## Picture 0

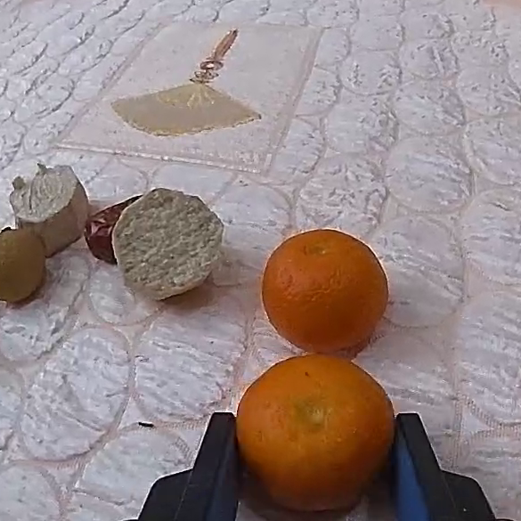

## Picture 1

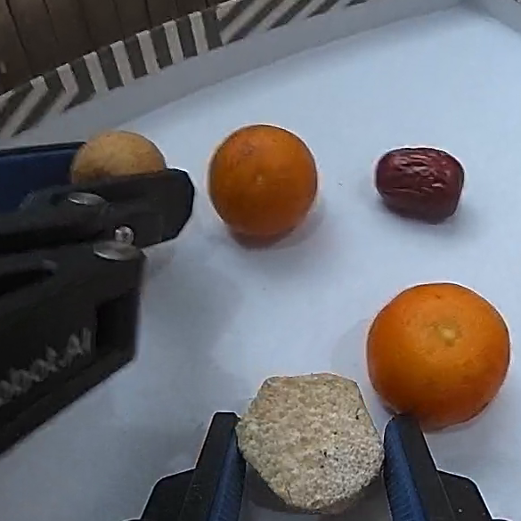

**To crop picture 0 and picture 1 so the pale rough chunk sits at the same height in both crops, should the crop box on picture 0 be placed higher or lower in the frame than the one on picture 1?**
Higher

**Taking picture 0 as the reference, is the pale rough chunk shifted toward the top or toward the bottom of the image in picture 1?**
Toward the bottom

